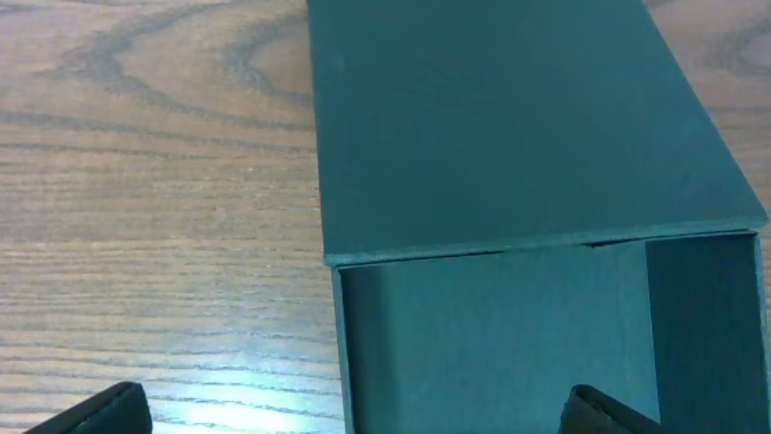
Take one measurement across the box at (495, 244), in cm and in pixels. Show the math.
Actual size ~ 19.3 cm
Opposite edges: (324, 254), (755, 229)
Size in pixels = sqrt((755 - 324)**2 + (254 - 229)**2) = 432 px
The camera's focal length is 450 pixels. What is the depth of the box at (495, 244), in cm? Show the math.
Depth = focal length * actual size / size in pixels = 450 * 19.3 / 432 = 20.1 cm
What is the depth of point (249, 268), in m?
0.279
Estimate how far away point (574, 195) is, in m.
0.206
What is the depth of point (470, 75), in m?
0.242
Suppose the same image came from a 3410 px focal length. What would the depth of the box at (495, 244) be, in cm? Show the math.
Depth = focal length * actual size / size in pixels = 3410 * 19.3 / 432 = 152.3 cm
